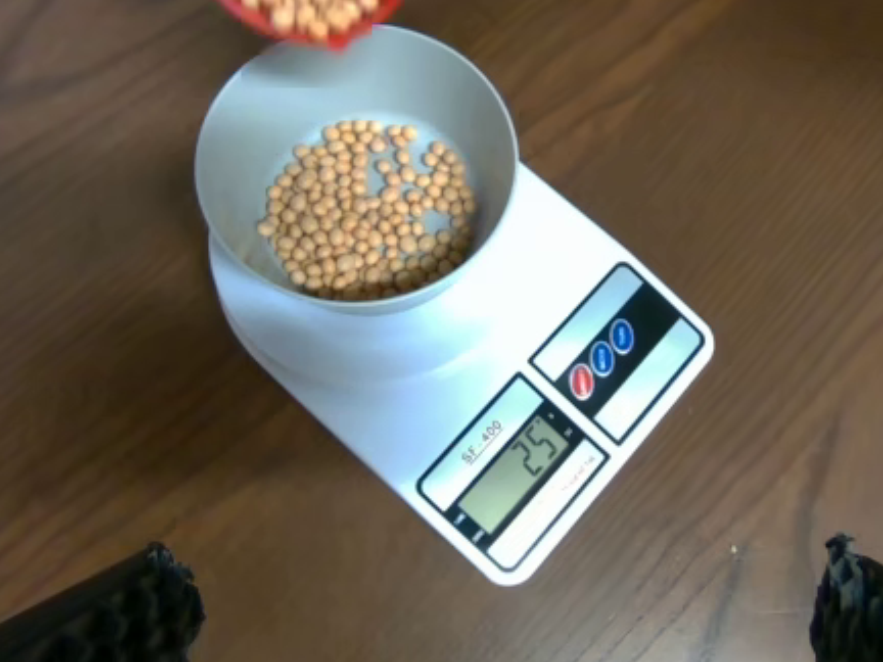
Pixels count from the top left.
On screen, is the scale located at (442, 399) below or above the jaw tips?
Above.
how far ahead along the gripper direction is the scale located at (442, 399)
About 17.9cm.
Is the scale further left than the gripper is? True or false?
true
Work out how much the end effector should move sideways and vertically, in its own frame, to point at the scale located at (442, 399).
2.8cm left; 7.0cm down.
